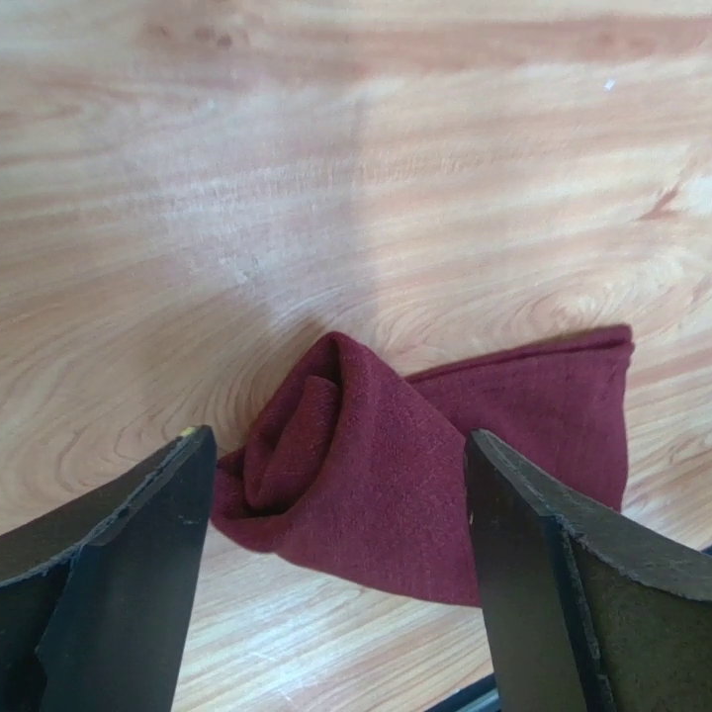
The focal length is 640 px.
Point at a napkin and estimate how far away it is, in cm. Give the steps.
Pixel: (414, 460)
Edge pixels: (421, 372), (427, 600)
Size in the image = sqrt((427 - 421)**2 + (600 - 372)**2) = 228 px
Actual size ~ 7.7 cm
Depth = focal length * actual size / size in the image = 640 * 7.7 / 228 = 21.6 cm
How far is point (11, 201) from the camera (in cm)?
15.0
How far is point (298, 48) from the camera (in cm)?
17.2
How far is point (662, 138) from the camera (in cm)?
25.1
